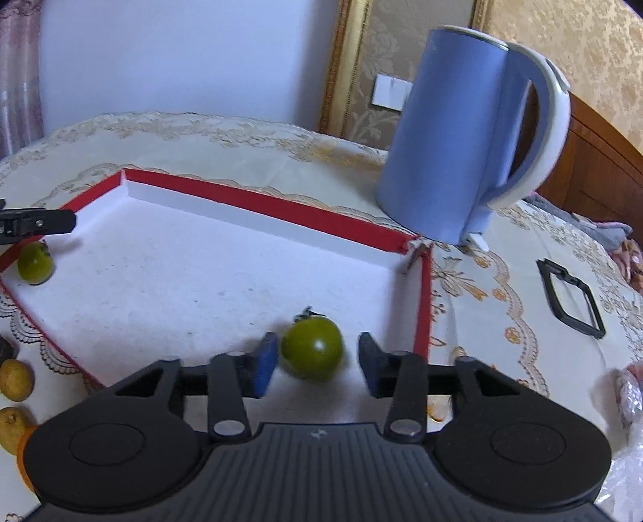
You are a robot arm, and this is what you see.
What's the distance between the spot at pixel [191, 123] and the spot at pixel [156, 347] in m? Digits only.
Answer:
0.516
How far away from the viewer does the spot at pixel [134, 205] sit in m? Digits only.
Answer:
0.274
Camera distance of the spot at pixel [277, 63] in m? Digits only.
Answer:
0.736
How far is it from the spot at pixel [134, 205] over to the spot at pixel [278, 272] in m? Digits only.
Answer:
0.185
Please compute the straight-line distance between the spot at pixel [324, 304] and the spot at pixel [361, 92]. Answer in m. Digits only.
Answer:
0.711
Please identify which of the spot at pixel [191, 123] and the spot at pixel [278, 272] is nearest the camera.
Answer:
spot at pixel [278, 272]
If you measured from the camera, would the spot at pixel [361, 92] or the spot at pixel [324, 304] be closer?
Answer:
spot at pixel [324, 304]
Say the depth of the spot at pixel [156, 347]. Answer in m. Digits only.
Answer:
0.163
